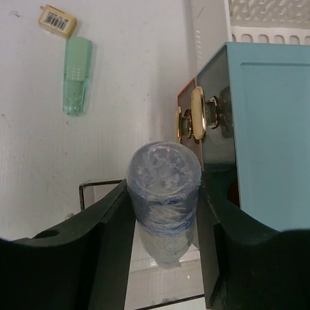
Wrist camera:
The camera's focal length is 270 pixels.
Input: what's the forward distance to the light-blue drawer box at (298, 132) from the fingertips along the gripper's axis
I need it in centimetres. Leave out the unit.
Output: 4.6
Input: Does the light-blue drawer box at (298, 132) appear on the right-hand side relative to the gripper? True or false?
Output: True.
